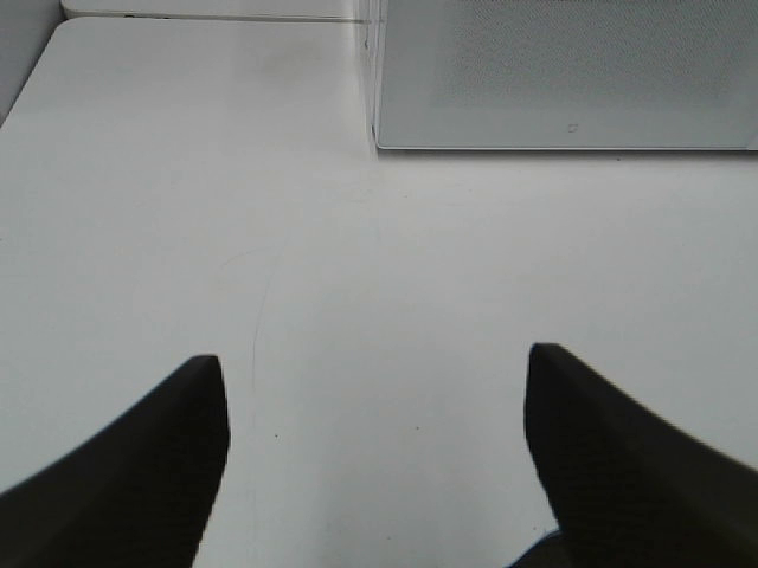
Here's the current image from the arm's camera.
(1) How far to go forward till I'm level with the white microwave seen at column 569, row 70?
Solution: Approximately 38.9 cm
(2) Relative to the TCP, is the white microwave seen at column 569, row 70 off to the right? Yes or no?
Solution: Yes
